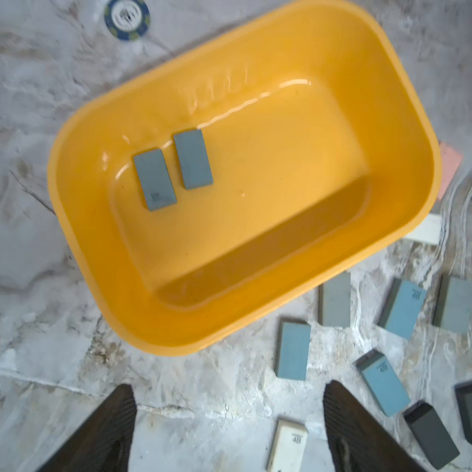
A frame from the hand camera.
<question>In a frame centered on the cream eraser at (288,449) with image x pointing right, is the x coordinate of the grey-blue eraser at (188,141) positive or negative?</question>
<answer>Negative.</answer>
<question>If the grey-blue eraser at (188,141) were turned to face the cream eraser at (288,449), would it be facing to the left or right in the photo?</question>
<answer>Right.</answer>
